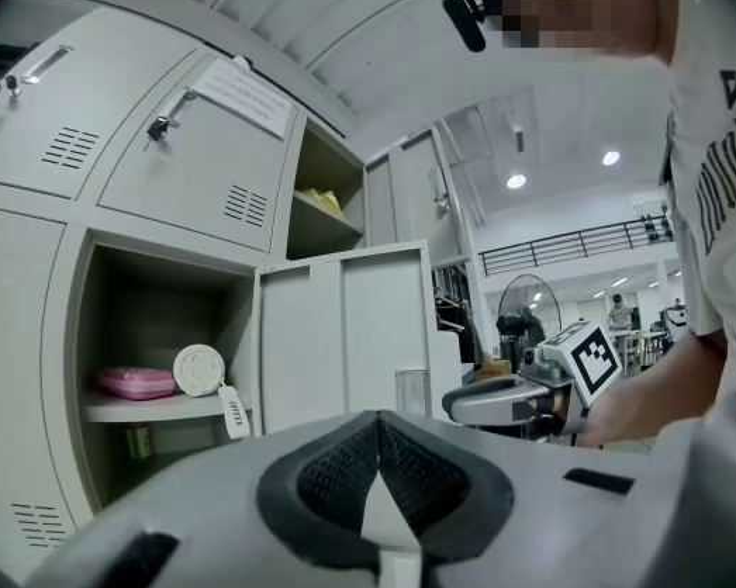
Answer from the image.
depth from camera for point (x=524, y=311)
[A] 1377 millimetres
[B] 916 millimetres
A
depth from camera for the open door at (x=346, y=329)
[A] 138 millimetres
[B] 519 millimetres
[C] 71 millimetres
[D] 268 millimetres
D
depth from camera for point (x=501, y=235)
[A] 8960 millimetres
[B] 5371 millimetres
B
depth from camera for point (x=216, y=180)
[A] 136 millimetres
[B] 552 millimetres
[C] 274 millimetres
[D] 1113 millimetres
C
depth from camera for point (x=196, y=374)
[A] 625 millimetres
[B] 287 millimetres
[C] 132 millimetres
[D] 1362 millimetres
B
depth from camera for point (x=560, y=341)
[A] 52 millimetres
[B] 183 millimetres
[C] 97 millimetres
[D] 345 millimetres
B
